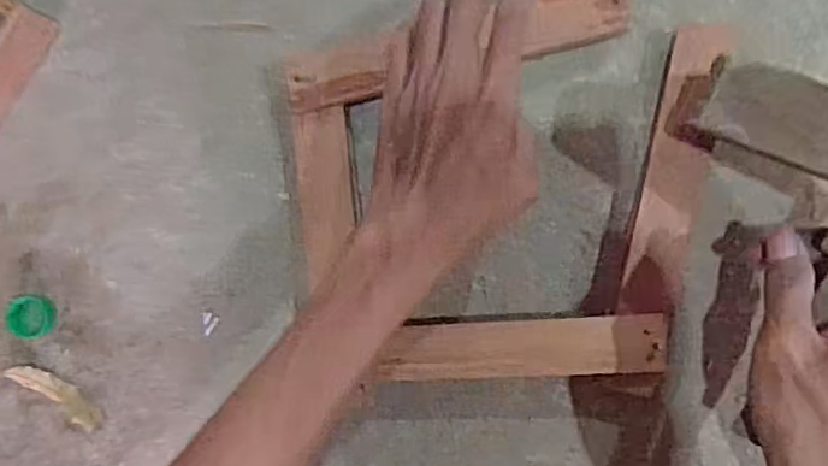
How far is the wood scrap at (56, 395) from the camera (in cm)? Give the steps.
Edge pixels: (14, 366), (99, 427)
Physical size ≈ 7.9 cm
Size in the image = √((99 - 14)² + (427 - 366)²) = 105 px
Focal length ≈ 700 px
Depth = focal length × physical size / size in the image = 700 × 7.9 / 105 = 52.7 cm
